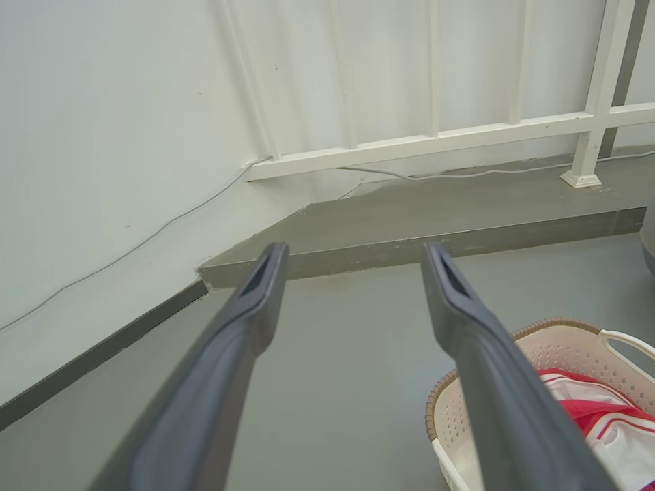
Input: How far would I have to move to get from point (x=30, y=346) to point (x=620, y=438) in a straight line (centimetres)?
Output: 96 cm
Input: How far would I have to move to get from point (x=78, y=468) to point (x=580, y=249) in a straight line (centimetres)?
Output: 109 cm
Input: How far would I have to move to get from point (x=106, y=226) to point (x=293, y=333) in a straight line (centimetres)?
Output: 43 cm
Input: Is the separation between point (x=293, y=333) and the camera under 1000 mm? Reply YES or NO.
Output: YES
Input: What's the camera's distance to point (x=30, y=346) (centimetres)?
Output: 65 cm
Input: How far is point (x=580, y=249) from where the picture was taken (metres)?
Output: 0.74 m
